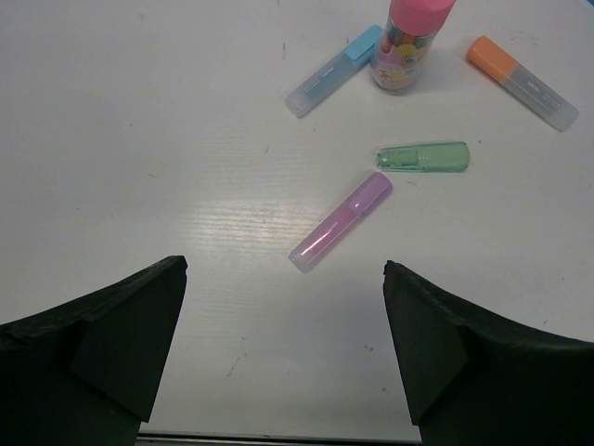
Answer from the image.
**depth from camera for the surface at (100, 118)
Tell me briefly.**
Approximately 14.4 in.

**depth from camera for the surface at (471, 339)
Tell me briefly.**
Approximately 2.9 in.

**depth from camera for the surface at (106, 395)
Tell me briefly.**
Approximately 3.5 in.

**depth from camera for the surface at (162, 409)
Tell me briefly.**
Approximately 13.5 in.

